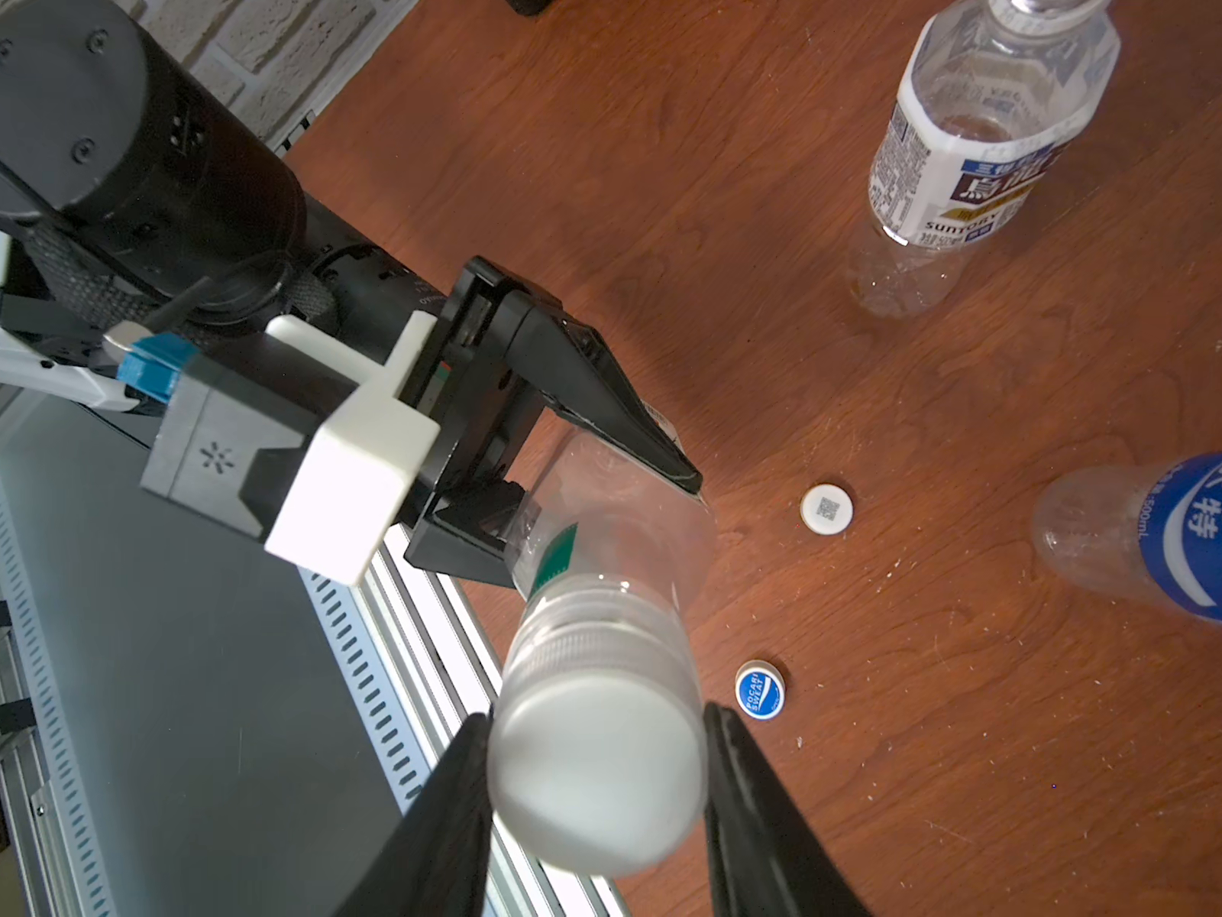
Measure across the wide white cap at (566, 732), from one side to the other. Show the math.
True span ≈ 3.4 cm
Edges: (492, 732), (703, 732)
Span in pixels = 703 − 492 = 211 px
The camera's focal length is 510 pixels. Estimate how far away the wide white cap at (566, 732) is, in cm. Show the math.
Distance = focal length × true span ÷ span in pixels = 510 × 3.4 ÷ 211 = 8.2 cm
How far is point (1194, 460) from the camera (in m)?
0.197
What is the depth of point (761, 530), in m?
0.347
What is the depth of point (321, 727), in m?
0.438
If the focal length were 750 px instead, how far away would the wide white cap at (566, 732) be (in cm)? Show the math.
Distance = focal length × true span ÷ span in pixels = 750 × 3.4 ÷ 211 = 12.1 cm
